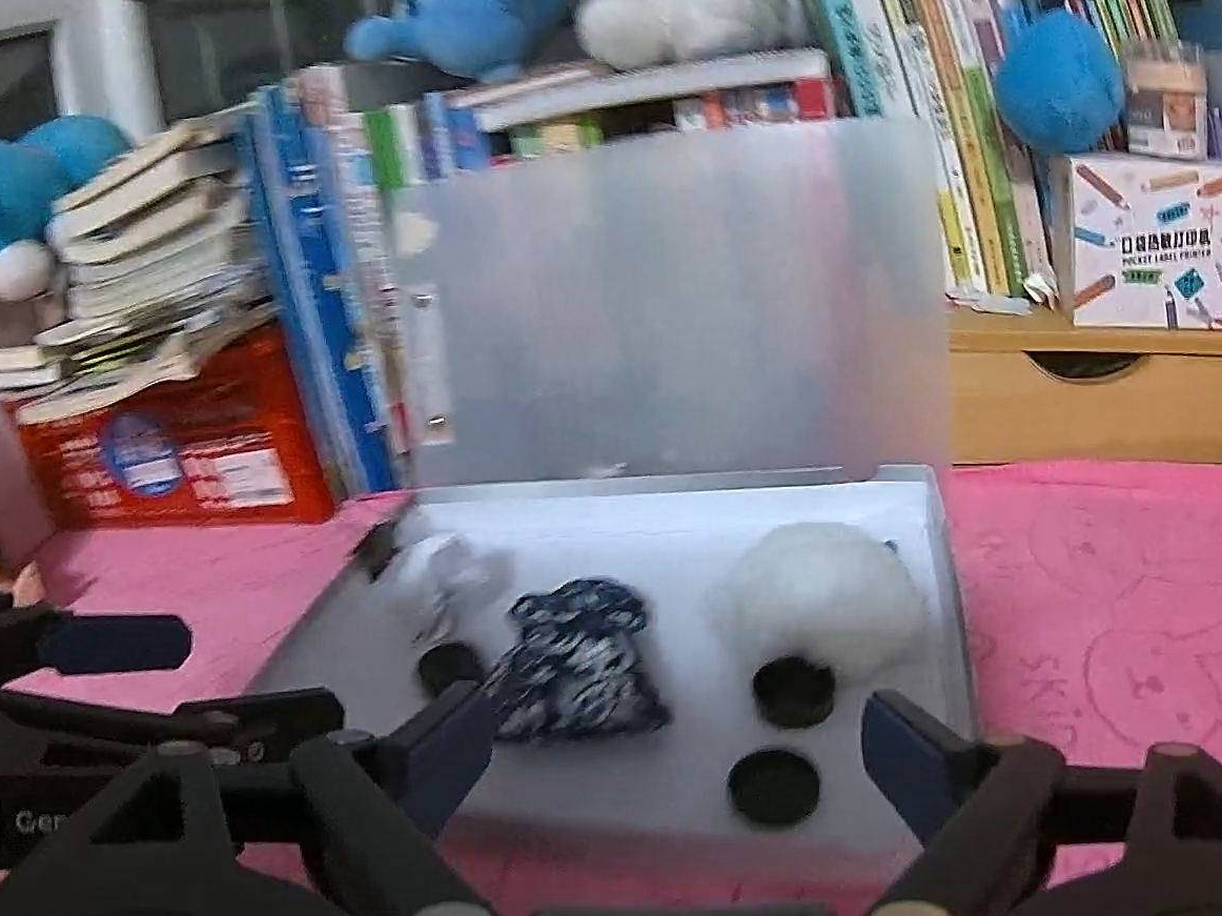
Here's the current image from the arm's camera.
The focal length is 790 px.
Suppose the picture is mirrored top-to-bottom. Is the discs at 775,784 then to the left or right of the pouch at 578,662? right
If the image is revealed gradually from the bottom up, which of the discs at 775,784 or the wad at 823,598 appears last? the wad
In the sentence 'the discs at 775,784 is ___ than the pouch at 578,662', which word makes the sentence false, smaller or bigger? bigger
Sweeping your gaze from the left side of the picture, which of the wad at 823,598 or the pouch at 578,662 would you notice later? the wad
If this photo were turned upside down, which would then appear lower in it: the discs at 775,784 or the wad at 823,598? the wad
Which would take more wrapping paper to cover completely, the pouch at 578,662 or the discs at 775,784? the pouch
